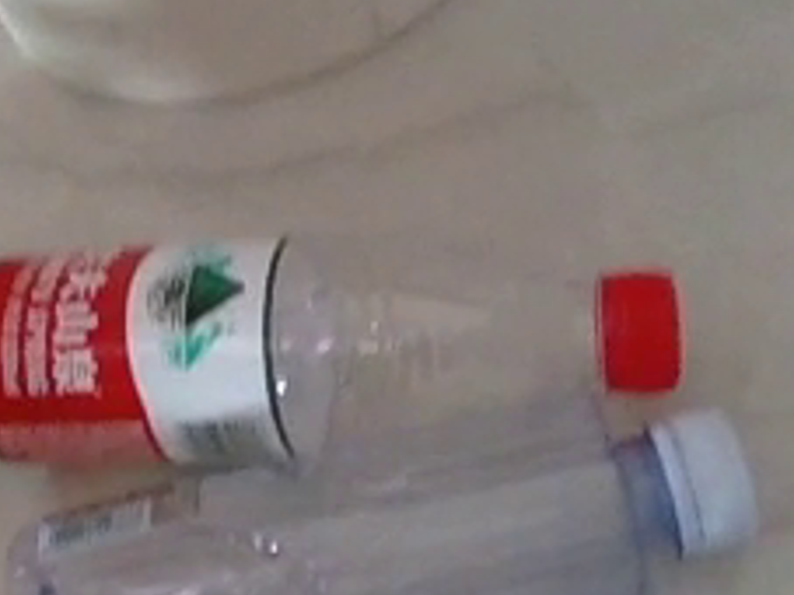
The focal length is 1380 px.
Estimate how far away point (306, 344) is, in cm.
36.0
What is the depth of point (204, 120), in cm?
50.2
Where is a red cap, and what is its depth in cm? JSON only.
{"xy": [638, 313], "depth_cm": 34.3}
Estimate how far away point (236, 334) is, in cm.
36.0
